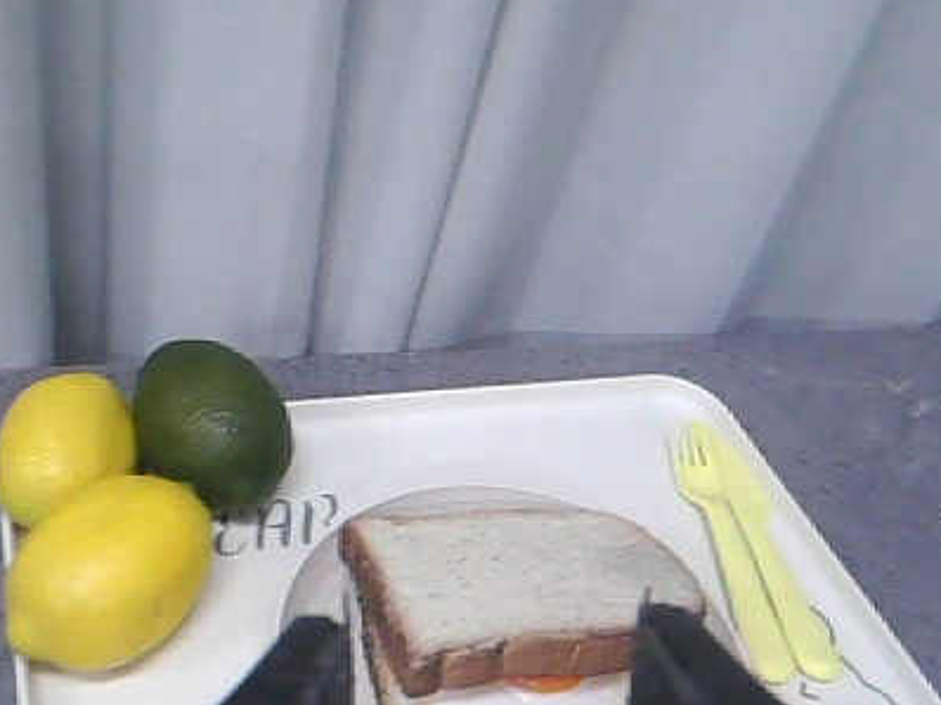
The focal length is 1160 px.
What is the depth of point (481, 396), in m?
0.611
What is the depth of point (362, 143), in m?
0.568
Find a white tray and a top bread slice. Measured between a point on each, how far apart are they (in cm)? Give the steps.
White tray: at (587, 441), depth ≈ 61.5 cm
Top bread slice: at (476, 597), depth ≈ 45.1 cm
Offset across the image ≈ 8.1 cm
Depth offset = 61.5 − 45.1 = 16.4 cm
Distance = √(offset across the image² + depth offset²) = √(8.1² + 16.4²) = 18.3 cm
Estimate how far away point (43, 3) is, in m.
0.479
